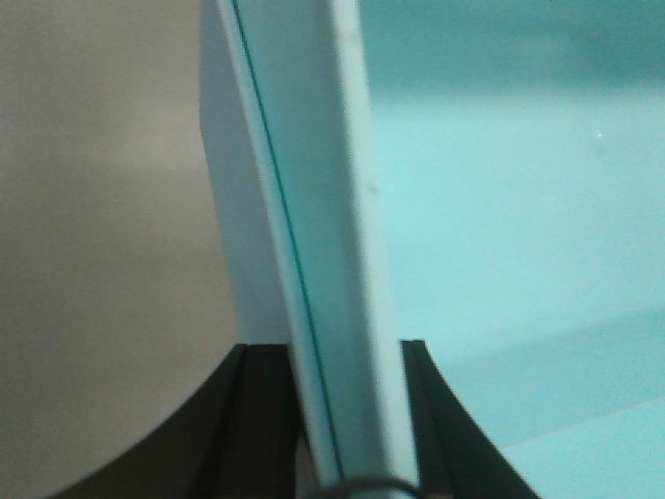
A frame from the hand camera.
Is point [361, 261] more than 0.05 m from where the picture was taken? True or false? True.
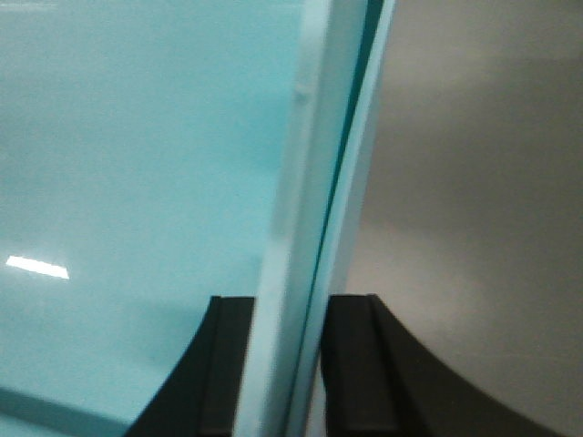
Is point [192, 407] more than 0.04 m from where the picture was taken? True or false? True.
